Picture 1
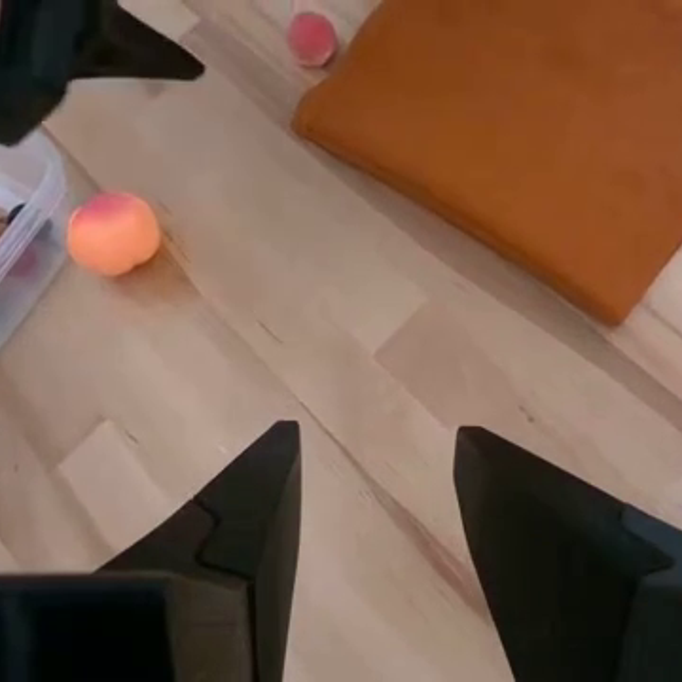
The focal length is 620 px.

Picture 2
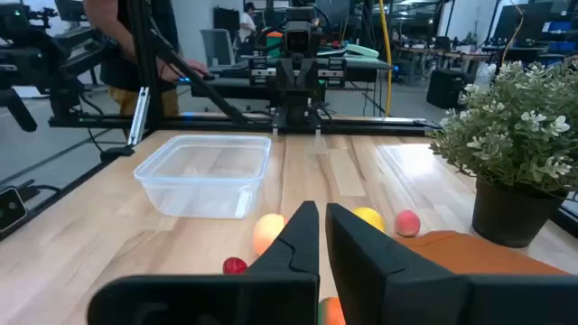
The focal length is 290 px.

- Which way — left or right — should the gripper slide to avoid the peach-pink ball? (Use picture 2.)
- Left
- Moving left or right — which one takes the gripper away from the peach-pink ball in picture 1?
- Right
